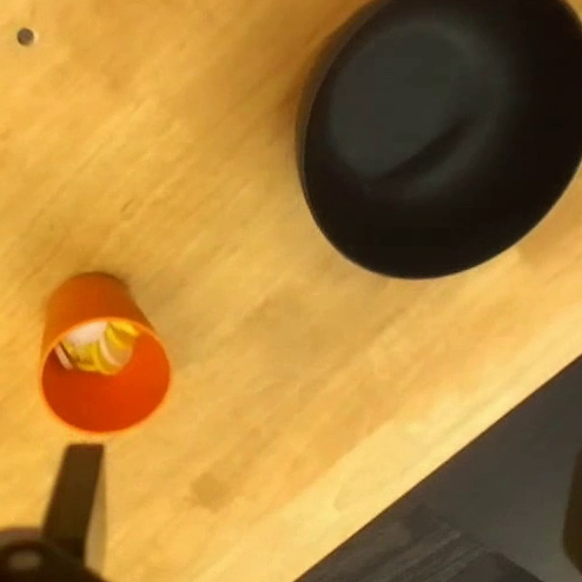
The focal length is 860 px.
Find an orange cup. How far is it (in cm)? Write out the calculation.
Position in the image: (101, 402)
Endpoints: (105, 275), (105, 432)
Span in the image = 432 - 275 = 157 px
True span ≈ 9.7 cm
Depth = focal length * true span / span in the image = 860 * 9.7 / 157 = 53.1 cm
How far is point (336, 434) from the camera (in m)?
0.647
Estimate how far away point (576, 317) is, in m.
0.629
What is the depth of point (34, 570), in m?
0.113
